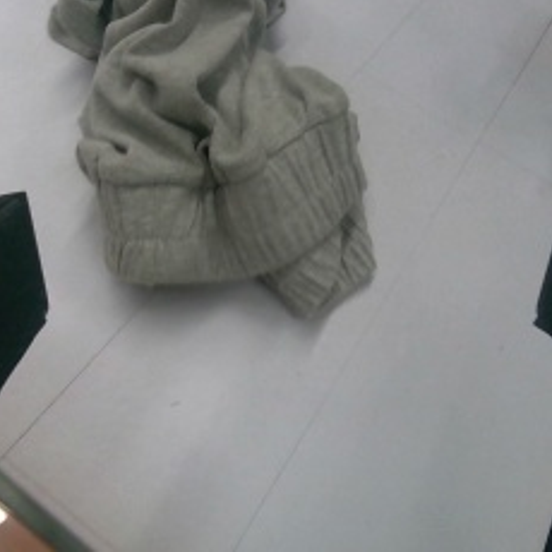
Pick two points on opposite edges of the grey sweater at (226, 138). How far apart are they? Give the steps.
Real size ~ 11.5 cm
Edge pixels: (83, 171), (352, 110)
Apparent size = sqrt((352 - 83)**2 + (171 - 110)**2) = 276 px
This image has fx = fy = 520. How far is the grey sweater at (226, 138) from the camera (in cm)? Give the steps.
Distance = focal length * real size / apparent size = 520 * 11.5 / 276 = 21.7 cm
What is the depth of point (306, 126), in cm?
21.5
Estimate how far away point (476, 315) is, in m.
0.269
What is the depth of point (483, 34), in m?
0.397
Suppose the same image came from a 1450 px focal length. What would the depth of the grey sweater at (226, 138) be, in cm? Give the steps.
Distance = focal length * real size / apparent size = 1450 * 11.5 / 276 = 60.4 cm
